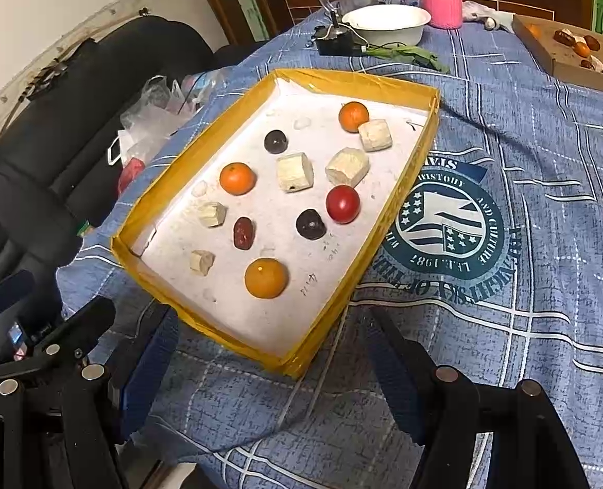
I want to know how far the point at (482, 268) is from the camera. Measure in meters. 0.217 meters
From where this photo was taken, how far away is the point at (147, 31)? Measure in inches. 34.3 inches
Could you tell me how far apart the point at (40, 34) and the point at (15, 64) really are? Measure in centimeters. 15.1 centimeters
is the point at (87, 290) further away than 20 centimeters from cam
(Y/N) Y
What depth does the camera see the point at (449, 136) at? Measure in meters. 0.297 meters
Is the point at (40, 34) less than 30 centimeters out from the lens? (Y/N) N
